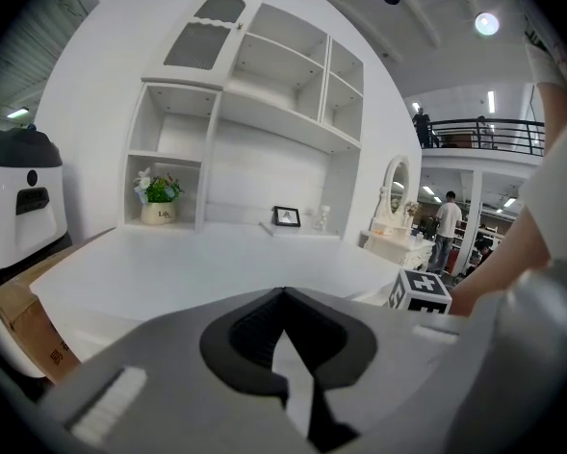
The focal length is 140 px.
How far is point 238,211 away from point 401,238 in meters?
1.53

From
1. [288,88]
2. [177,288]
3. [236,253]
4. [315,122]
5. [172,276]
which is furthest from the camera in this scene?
[288,88]

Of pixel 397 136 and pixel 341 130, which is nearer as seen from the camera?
pixel 341 130

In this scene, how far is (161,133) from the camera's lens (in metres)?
0.47

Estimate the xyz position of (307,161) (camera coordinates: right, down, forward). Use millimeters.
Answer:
(146, -398, 819)

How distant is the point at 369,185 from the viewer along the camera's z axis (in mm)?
1113

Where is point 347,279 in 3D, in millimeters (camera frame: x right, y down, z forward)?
(167, 139, 352)

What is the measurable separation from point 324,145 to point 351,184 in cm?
27.0

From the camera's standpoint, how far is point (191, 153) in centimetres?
56.3

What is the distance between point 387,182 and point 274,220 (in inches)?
46.63

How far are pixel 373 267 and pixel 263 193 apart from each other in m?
0.62

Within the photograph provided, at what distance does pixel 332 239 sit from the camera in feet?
2.38

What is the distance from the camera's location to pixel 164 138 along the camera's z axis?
490 millimetres

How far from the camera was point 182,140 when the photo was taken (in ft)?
1.73

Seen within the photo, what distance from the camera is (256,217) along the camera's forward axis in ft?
2.54

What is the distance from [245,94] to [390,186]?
4.687 ft

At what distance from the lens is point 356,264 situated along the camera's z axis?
0.46m

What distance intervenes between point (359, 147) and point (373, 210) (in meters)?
0.78

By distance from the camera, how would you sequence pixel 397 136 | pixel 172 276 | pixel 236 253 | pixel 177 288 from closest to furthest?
pixel 177 288
pixel 172 276
pixel 236 253
pixel 397 136

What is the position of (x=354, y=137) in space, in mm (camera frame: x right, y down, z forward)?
(391, -490, 663)

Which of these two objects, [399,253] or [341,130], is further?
[399,253]

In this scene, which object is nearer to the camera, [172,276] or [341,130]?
[172,276]

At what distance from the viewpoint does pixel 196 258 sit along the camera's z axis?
0.32 meters
